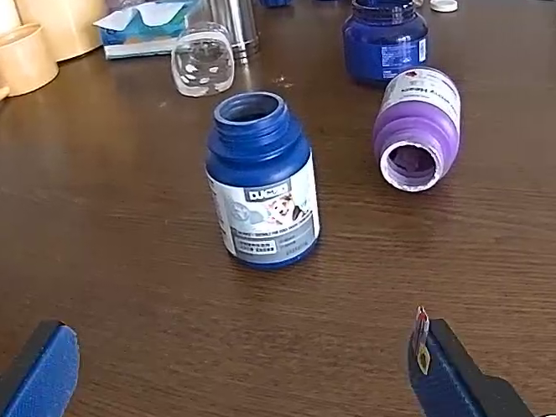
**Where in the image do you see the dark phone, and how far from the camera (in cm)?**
Not found.

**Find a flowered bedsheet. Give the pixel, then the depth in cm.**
Not in frame.

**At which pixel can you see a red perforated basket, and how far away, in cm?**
Red perforated basket not found.

**Point to a purple cup-like jar.**
(416, 128)

**Is the blue bottle at (265, 195) more than 4 cm wide, edge to edge?**
Yes.

